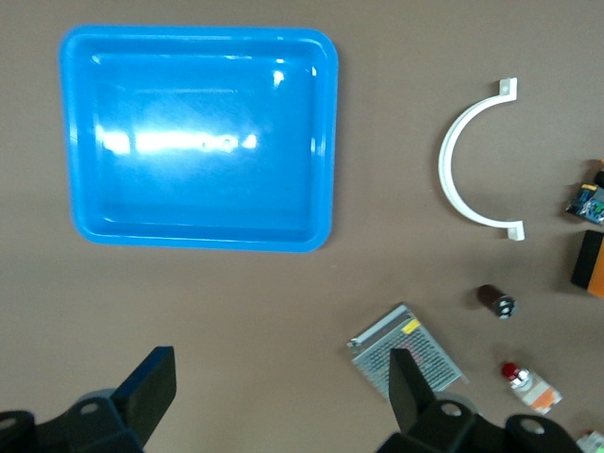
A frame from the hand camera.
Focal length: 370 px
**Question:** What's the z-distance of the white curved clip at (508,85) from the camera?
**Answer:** Looks like 43.1cm.

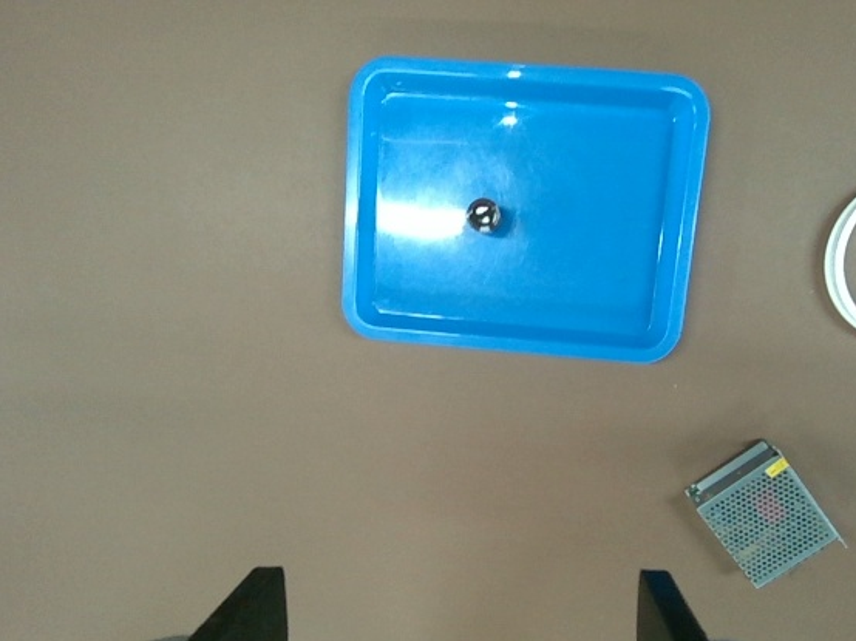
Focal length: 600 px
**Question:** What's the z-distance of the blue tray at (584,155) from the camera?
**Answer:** Looks like 57.9cm.

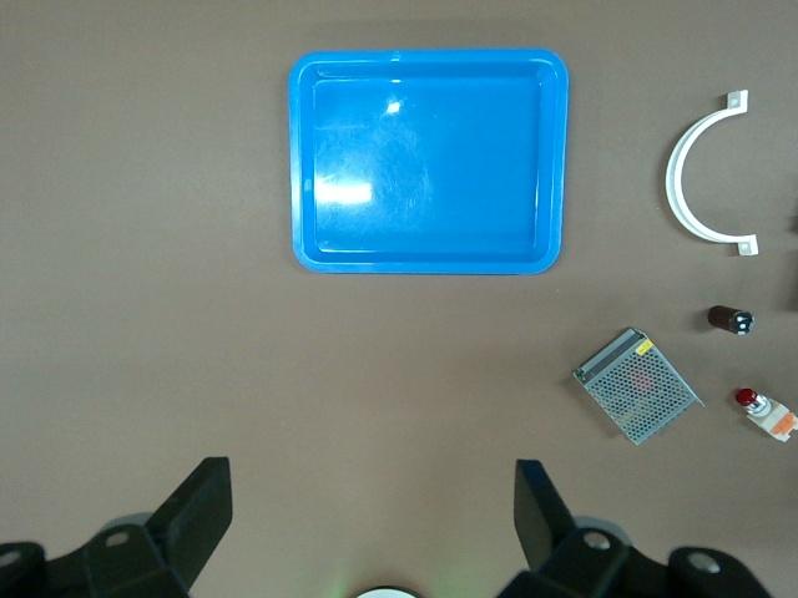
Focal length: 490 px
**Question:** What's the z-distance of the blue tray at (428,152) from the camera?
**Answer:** Looks like 61.1cm.

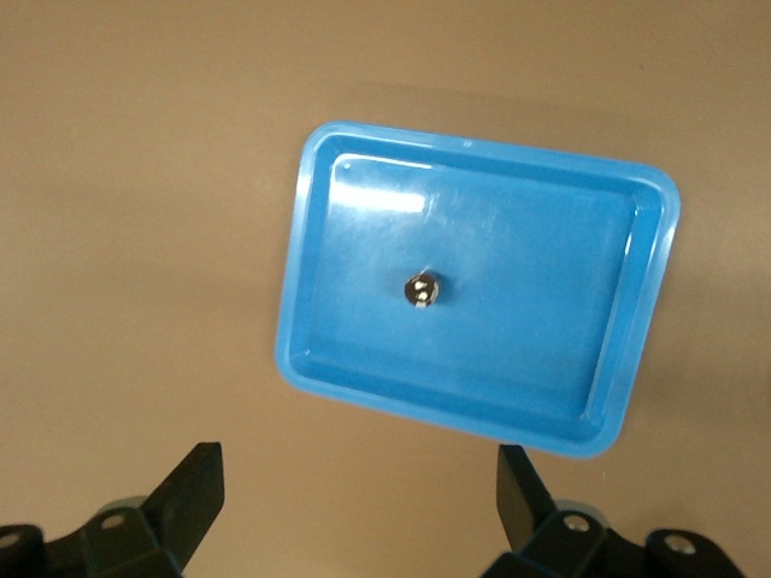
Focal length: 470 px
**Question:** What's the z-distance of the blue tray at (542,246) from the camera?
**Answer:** Looks like 43.4cm.

